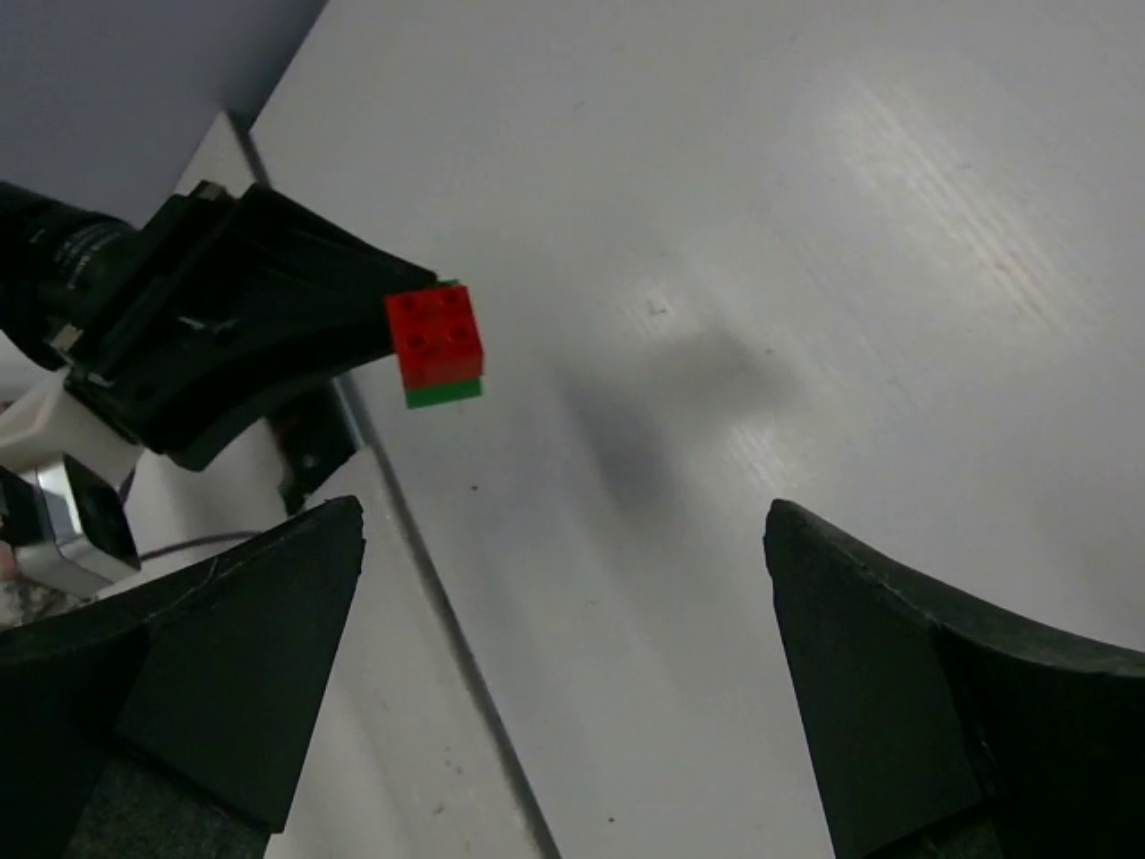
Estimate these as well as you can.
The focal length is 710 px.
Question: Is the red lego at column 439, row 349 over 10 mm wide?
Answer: yep

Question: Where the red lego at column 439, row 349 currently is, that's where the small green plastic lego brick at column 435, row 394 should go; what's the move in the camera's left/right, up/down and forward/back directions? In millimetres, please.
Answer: right: 5, up: 16, back: 16

